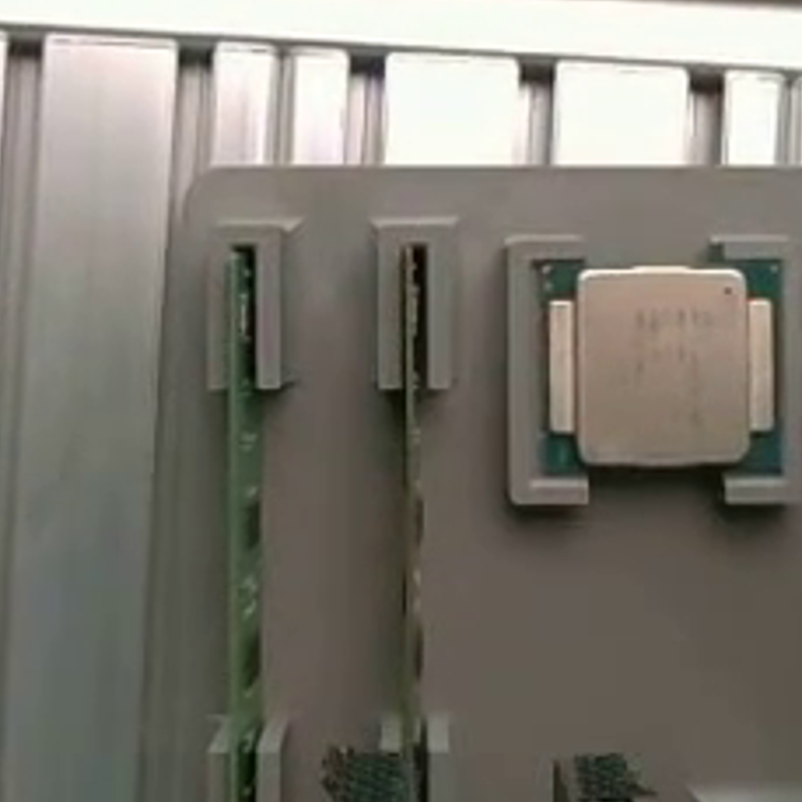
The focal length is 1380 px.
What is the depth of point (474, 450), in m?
0.311
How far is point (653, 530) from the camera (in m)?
0.312
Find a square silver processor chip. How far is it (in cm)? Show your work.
Position in the image: (667, 390)
Endpoints: (661, 271), (661, 467)
Apparent size = 467 − 271 = 196 px
Physical size ≈ 4.3 cm
Depth = focal length × physical size / apparent size = 1380 × 4.3 / 196 = 30.3 cm
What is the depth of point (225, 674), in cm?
31.3
